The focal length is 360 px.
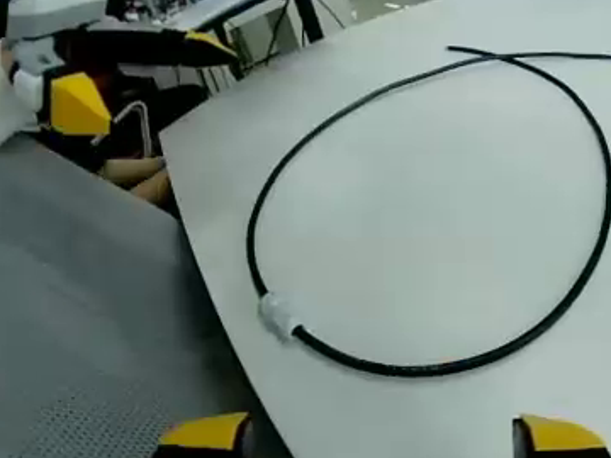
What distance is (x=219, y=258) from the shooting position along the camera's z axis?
0.30m

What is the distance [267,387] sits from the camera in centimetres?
20.4

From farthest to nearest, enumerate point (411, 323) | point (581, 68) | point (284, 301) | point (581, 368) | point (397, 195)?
1. point (581, 68)
2. point (397, 195)
3. point (284, 301)
4. point (411, 323)
5. point (581, 368)

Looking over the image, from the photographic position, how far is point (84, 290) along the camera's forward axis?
0.22 meters

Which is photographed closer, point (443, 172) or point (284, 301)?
point (284, 301)

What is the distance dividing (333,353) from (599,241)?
18.6 centimetres

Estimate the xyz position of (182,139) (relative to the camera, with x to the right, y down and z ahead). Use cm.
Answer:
(-18.5, -13.1, 49.9)

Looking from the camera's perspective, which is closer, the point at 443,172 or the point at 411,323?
the point at 411,323

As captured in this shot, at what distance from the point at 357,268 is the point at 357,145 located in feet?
0.47

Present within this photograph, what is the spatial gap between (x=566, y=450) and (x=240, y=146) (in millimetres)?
409

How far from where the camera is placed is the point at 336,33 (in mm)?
599

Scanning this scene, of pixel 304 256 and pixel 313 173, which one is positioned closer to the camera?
pixel 304 256

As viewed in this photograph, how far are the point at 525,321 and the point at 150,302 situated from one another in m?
0.27

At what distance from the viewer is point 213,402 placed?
0.736ft

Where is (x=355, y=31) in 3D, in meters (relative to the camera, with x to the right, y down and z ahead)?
(0.071, -0.360, 0.577)

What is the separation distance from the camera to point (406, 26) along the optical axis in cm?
53.0

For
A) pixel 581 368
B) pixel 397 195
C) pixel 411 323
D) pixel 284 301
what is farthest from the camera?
pixel 397 195

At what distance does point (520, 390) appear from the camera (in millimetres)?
145

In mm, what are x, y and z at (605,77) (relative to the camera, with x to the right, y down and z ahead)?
(340, -200, 289)

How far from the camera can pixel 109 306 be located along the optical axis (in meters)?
0.23

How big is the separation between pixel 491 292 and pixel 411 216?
3.30 inches

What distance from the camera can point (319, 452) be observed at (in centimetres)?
16.6

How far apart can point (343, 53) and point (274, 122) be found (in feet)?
0.64
